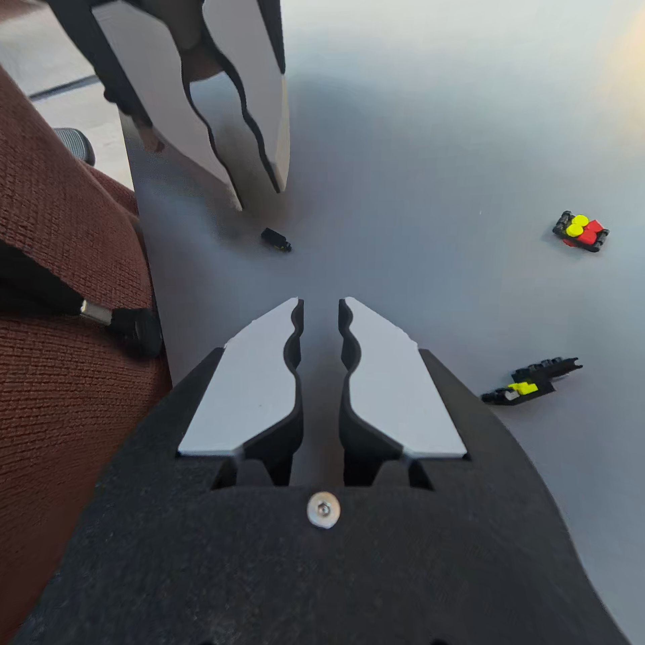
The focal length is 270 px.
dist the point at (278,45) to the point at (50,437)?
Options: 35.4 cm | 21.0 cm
21.0 cm
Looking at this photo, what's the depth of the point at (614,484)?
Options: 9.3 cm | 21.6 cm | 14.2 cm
14.2 cm
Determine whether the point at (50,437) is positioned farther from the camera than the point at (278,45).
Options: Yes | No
No
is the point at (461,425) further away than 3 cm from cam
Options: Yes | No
Yes
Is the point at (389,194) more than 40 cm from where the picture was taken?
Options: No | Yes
No
